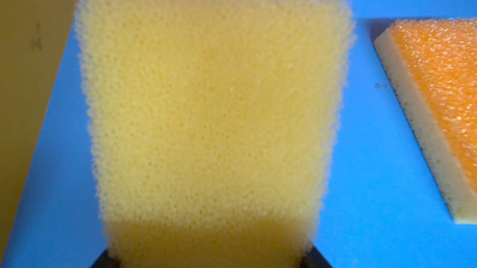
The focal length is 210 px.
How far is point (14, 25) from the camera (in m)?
0.11
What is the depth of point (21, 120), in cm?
11.2
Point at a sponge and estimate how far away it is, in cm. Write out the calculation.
Location: (446, 60)
Opposite edges: (442, 19), (445, 201)
Size in the image = √((445 − 442)² + (201 − 19)²) = 182 px
Real size ≈ 11.0 cm
Distance from the camera = focal length × real size ÷ size in the image = 210 × 11.0 ÷ 182 = 12.7 cm
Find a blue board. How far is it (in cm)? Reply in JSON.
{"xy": [390, 238], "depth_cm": 10.9}
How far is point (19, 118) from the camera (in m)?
0.11
